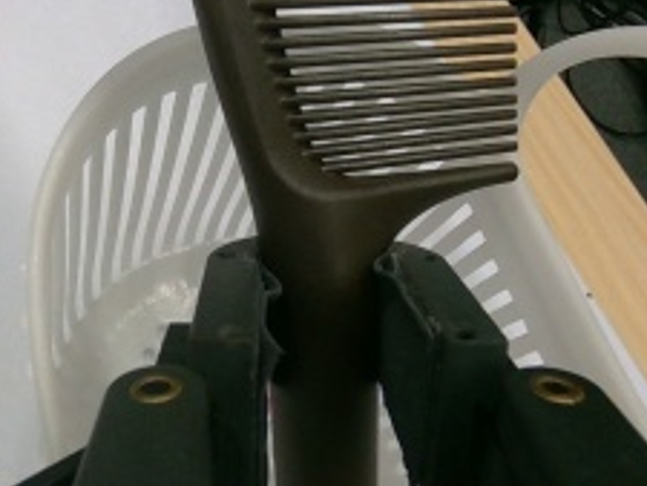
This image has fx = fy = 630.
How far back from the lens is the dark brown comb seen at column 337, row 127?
Approx. 80 millimeters
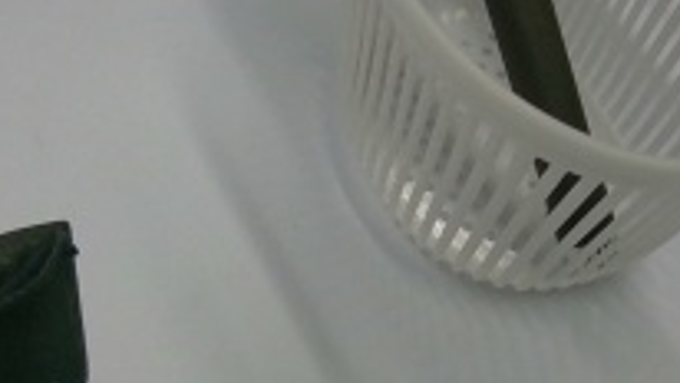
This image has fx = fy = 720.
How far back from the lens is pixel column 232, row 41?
Approx. 269 millimeters
